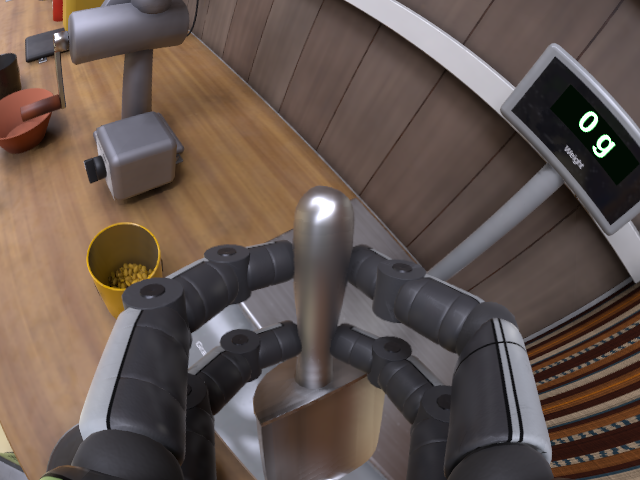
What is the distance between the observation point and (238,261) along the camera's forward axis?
0.336ft

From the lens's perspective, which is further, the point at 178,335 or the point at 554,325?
the point at 554,325

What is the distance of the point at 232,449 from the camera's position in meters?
0.274

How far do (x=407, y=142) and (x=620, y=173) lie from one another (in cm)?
33.6

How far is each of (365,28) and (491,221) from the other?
1.201 ft

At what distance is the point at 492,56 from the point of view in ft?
1.133

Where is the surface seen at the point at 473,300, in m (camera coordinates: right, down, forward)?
(0.043, 0.017, 0.083)

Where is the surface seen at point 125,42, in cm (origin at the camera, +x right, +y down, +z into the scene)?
(-24.3, -24.6, 30.4)

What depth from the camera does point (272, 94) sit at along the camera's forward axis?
2.204 ft

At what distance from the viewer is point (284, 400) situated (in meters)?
0.127

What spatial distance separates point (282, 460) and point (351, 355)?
0.331 feet

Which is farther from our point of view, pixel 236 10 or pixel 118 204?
pixel 236 10

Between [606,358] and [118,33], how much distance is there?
68.9 cm

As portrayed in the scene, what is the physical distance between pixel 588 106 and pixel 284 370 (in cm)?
32.9

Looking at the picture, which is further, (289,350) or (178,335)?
(289,350)

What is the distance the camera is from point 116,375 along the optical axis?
0.047m

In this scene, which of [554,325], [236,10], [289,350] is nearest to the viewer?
[289,350]

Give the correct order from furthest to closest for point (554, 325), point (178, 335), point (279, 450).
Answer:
point (554, 325)
point (279, 450)
point (178, 335)

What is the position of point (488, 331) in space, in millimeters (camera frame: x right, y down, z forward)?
(39, 21, 67)

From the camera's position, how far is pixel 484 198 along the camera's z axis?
443 mm

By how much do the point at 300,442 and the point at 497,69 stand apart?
1.529 feet

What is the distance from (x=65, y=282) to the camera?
0.328 metres

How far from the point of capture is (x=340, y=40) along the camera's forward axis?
0.497 m
